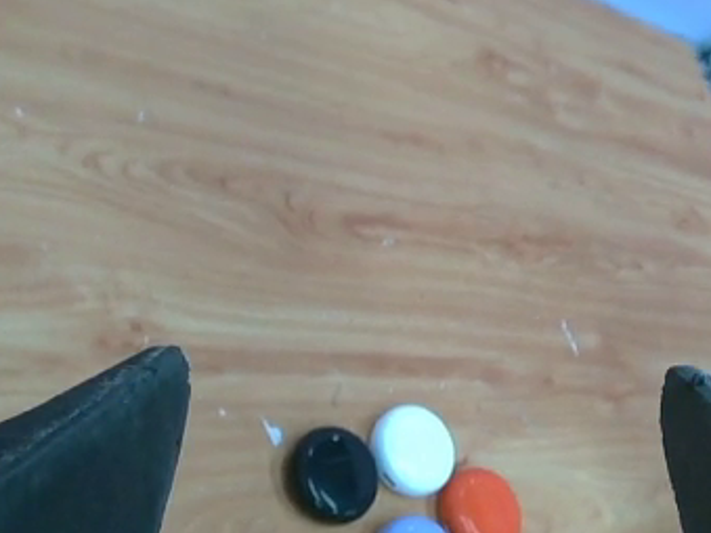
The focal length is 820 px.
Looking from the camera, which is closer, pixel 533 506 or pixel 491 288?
pixel 533 506

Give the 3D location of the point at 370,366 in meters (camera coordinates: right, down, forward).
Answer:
(0.009, 0.057, 0.468)

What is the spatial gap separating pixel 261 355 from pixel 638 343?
323 millimetres

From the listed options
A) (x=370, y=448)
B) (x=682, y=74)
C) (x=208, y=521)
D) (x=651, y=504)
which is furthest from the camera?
(x=682, y=74)

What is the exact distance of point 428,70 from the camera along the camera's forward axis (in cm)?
63.8

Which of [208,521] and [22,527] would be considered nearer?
[22,527]

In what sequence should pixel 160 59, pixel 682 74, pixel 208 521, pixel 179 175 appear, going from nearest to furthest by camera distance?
pixel 208 521 < pixel 179 175 < pixel 160 59 < pixel 682 74

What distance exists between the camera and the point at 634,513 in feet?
1.720

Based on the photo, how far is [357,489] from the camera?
0.401 m

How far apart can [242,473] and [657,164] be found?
54.6 centimetres

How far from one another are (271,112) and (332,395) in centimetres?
18.9

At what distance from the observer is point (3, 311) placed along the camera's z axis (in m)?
0.374

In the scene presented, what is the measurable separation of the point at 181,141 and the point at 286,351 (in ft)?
0.442

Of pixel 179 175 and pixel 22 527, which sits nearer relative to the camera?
pixel 22 527

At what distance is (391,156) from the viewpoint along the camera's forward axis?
0.565 metres

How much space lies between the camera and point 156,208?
1.454 ft

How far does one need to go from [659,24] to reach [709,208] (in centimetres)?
29.5

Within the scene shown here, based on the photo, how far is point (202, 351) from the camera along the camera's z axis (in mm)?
417

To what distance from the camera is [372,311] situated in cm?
48.7

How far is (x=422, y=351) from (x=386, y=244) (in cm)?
7.3

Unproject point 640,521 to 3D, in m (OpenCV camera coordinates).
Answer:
(0.188, 0.168, 0.523)

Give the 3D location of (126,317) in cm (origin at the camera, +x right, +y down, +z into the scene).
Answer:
(-10.9, 2.5, 40.4)

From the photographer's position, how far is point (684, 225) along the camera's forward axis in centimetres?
74.3
